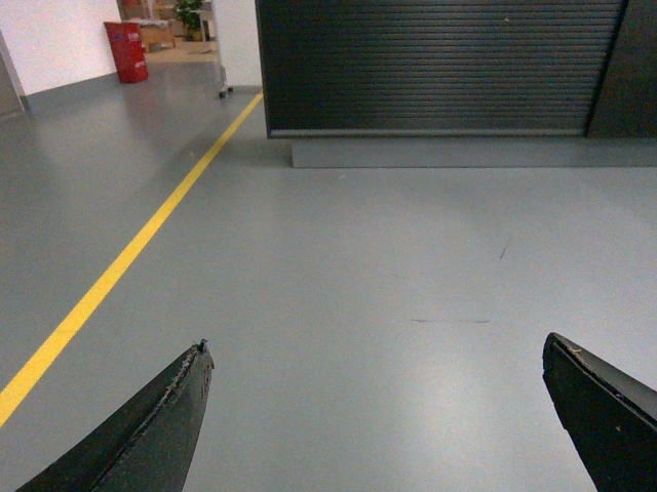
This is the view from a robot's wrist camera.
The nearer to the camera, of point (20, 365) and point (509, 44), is point (20, 365).
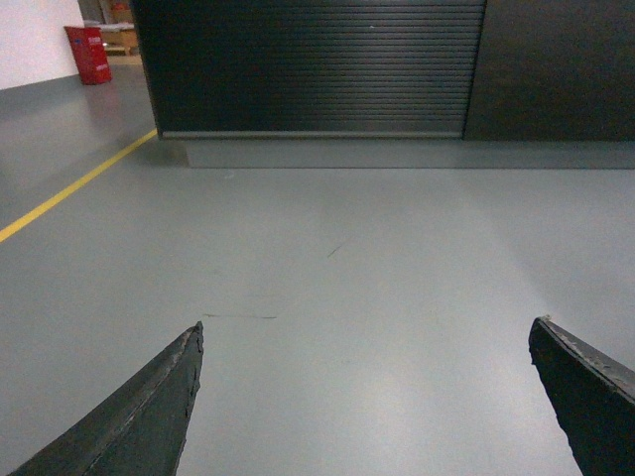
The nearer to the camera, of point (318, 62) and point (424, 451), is point (424, 451).
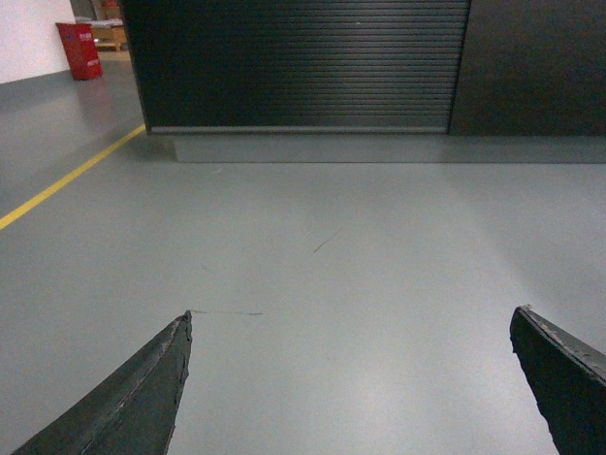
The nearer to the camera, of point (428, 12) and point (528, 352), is point (528, 352).
